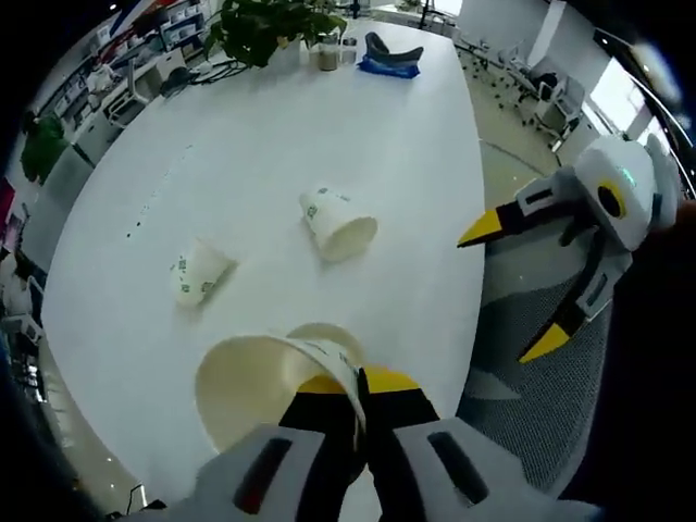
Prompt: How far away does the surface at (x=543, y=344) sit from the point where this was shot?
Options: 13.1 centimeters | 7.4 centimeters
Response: 13.1 centimeters

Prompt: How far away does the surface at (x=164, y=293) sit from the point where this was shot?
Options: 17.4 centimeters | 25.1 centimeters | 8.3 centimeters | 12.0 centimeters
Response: 25.1 centimeters

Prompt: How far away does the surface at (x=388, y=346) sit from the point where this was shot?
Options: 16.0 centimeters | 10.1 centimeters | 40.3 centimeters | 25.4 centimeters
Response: 25.4 centimeters

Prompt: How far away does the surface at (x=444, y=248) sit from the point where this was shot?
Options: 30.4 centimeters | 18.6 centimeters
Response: 30.4 centimeters

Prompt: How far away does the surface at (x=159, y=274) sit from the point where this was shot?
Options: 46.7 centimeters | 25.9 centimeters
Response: 25.9 centimeters

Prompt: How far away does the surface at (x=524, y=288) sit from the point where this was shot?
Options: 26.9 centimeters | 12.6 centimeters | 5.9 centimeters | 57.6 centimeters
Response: 26.9 centimeters

